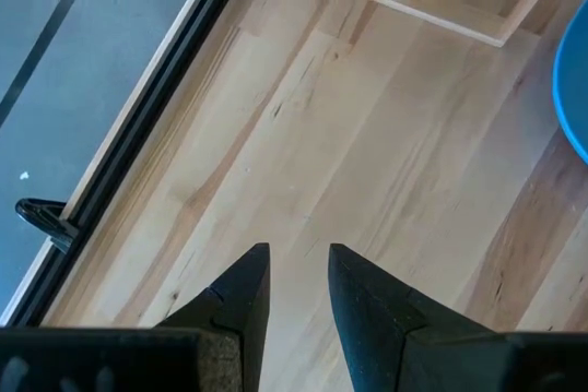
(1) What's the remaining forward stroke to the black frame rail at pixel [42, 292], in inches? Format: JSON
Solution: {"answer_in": 8}
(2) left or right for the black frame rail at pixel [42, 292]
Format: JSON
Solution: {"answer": "left"}
